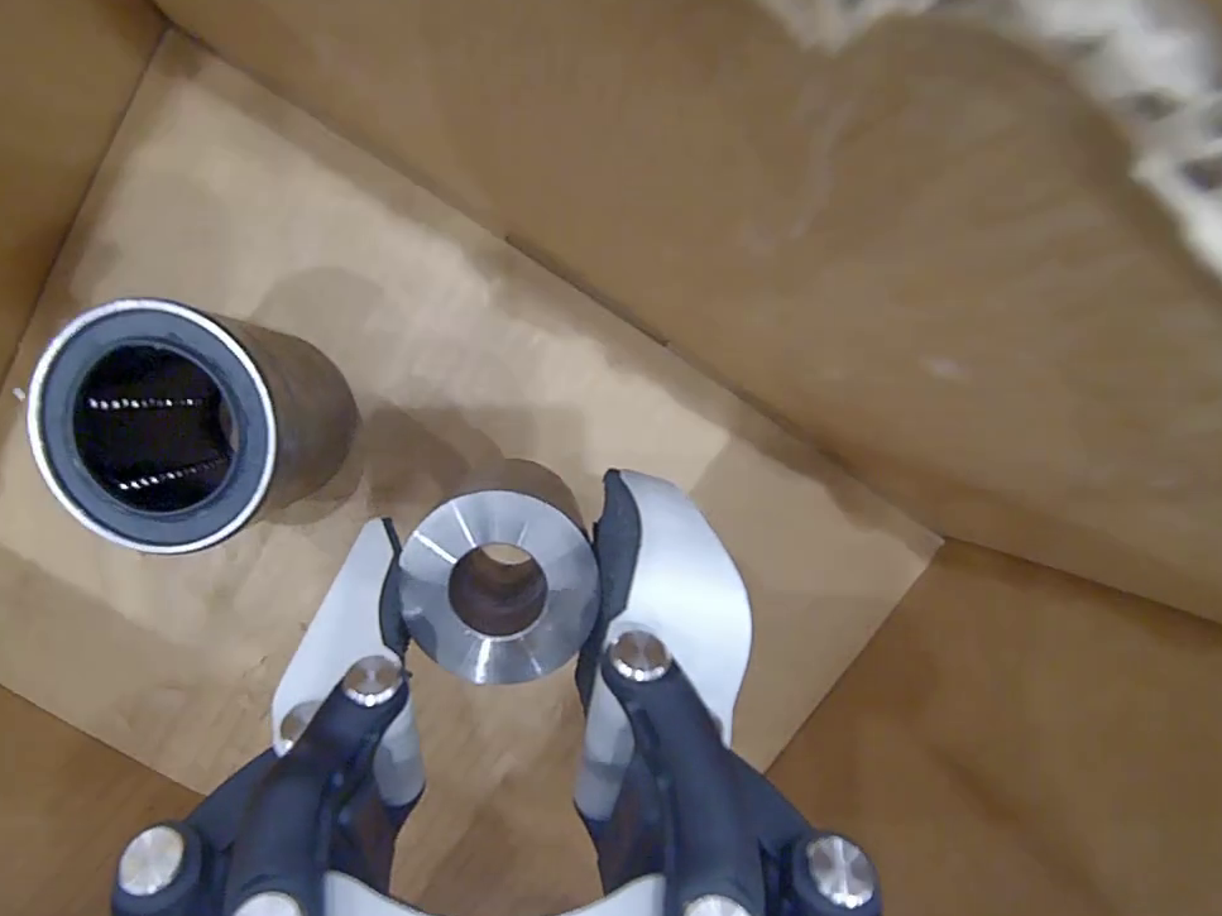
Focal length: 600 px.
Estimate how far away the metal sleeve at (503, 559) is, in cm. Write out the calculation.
True size: about 3.5 cm
Edges: (471, 681), (521, 493)
Apparent size = sqrt((521 - 471)^2 + (681 - 493)^2) = 195 px
Distance from the camera = focal length * true size / apparent size = 600 * 3.5 / 195 = 10.8 cm
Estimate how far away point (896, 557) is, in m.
0.195
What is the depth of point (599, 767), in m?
0.085
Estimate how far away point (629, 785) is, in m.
0.080
